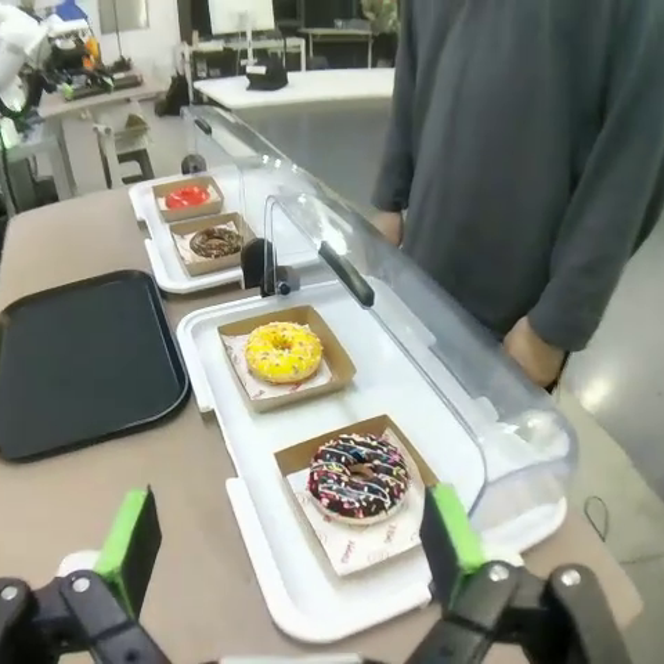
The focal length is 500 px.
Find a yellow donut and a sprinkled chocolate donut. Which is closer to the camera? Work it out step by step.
Yellow donut: pixel (284, 352), depth ≈ 57.5 cm
Sprinkled chocolate donut: pixel (357, 483), depth ≈ 43.6 cm
Compare the depths: 43.6 < 57.5
Closer: sprinkled chocolate donut
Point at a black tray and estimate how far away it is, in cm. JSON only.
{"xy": [86, 365], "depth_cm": 63.1}
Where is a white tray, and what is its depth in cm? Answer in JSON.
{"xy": [320, 607], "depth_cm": 37.4}
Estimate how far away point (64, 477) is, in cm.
49.6
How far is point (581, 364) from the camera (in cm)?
175.6
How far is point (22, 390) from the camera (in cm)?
60.1
